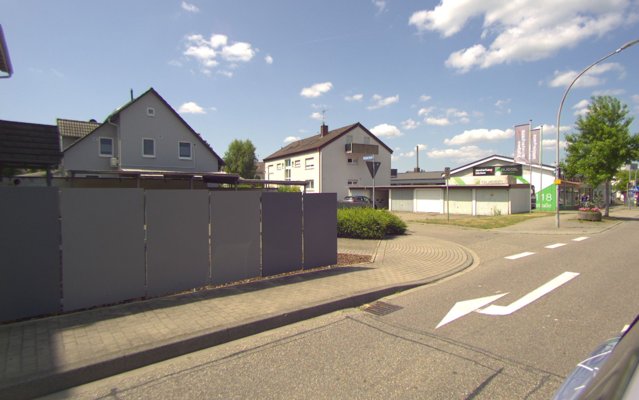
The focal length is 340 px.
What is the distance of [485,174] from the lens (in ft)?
110

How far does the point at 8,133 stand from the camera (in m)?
10.8

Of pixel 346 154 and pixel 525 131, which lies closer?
pixel 525 131

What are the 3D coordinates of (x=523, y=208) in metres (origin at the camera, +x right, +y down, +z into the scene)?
(16.78, 0.63, 28.02)

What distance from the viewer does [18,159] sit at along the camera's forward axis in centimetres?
1007

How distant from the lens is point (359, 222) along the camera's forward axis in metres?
12.3

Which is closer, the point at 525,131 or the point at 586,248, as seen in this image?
the point at 586,248

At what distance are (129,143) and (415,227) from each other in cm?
2090

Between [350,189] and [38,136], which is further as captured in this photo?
[350,189]

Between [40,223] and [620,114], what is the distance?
30.9 metres

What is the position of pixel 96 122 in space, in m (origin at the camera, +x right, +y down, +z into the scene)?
(-18.14, -6.04, 27.37)

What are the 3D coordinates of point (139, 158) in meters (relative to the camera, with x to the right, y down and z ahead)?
(-13.38, -2.99, 25.11)

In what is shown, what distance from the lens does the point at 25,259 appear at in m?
3.71

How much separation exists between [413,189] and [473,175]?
708cm

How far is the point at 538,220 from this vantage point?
19.4 meters

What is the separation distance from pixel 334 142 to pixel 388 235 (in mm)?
30759

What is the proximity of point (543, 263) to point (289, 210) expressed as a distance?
19.6 feet

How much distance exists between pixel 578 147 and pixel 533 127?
3287 millimetres

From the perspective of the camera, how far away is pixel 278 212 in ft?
19.5

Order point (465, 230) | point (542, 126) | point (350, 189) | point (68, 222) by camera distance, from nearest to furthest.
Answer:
point (68, 222)
point (465, 230)
point (542, 126)
point (350, 189)

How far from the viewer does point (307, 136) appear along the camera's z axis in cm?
5635

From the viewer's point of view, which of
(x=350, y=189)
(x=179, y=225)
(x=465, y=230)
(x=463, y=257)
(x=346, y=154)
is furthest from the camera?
(x=346, y=154)

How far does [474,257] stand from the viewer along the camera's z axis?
858cm
